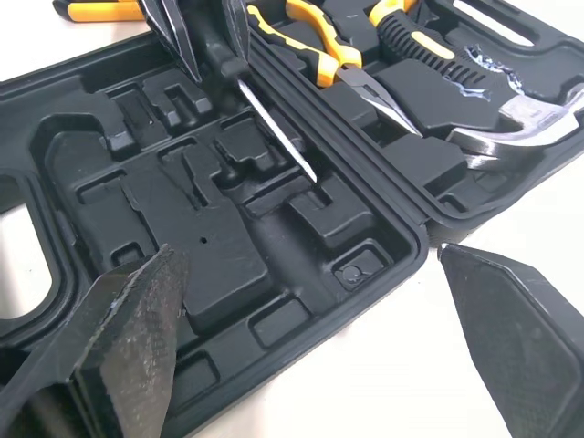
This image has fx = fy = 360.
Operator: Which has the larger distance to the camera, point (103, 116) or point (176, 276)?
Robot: point (103, 116)
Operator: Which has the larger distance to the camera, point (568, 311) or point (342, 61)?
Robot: point (342, 61)
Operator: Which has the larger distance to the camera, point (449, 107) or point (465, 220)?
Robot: point (449, 107)
